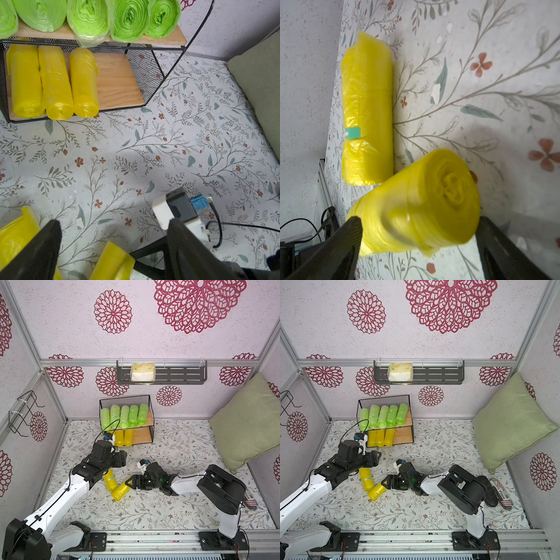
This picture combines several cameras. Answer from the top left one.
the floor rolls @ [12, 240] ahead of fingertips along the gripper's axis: 2.1 inches
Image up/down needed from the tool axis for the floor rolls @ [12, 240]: Down
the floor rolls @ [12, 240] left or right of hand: Left
